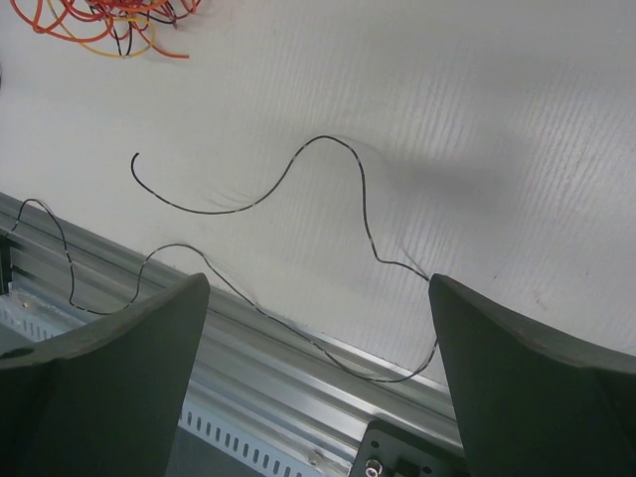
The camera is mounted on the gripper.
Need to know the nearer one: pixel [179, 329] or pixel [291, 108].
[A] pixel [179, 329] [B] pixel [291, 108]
[A] pixel [179, 329]
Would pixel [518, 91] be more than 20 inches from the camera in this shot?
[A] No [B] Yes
[A] No
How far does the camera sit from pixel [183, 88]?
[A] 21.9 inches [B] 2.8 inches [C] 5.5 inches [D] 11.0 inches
[D] 11.0 inches
